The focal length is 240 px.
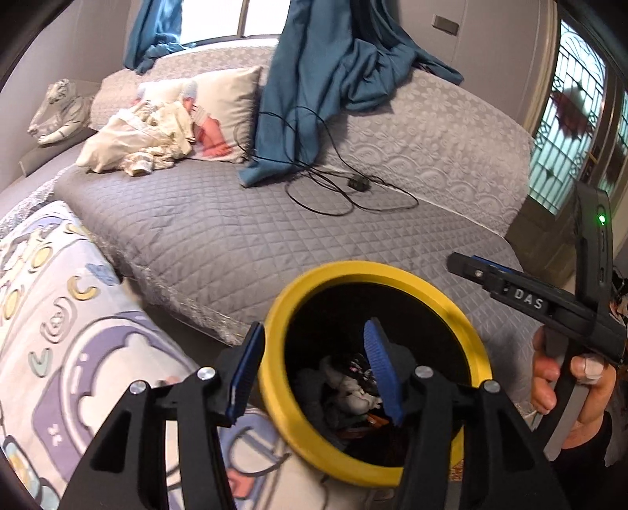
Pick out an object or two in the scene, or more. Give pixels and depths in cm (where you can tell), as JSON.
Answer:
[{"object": "patterned blanket", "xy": [79, 334]}, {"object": "yellow-rimmed black bin", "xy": [397, 275], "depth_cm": 32.1}]

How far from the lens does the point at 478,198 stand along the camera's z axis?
0.697 m

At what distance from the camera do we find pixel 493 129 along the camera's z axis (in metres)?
0.584

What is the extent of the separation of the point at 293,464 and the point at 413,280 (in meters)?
0.273

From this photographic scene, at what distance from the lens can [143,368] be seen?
0.153 meters

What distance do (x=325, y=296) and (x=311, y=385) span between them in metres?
0.161

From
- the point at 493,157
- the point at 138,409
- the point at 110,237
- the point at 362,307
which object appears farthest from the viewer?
the point at 493,157

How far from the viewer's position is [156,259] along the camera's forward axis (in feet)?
1.464

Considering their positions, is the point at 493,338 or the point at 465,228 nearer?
the point at 493,338

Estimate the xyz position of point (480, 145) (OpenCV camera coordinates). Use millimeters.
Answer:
(583, -425, 619)

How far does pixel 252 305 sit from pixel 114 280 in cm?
24.5

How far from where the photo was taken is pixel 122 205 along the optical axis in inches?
18.85

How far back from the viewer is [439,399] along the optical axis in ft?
0.203

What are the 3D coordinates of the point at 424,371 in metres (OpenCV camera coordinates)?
(0.040, 0.038, 0.076)

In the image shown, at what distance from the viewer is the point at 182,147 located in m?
0.695

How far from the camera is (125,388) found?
128 mm

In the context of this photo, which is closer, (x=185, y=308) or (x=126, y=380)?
(x=126, y=380)

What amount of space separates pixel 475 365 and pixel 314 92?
0.837 metres
